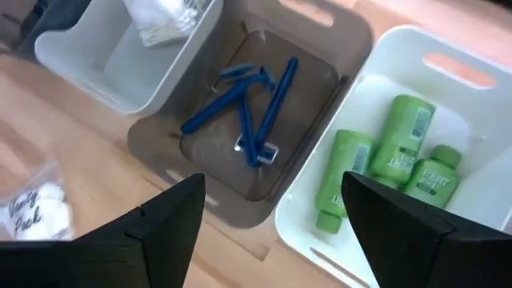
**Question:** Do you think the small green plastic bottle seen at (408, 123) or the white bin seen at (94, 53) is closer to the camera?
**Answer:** the small green plastic bottle

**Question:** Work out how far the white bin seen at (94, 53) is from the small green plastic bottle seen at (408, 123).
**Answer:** 34.5 centimeters

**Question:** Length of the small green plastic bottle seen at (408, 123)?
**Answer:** 8.0 centimeters

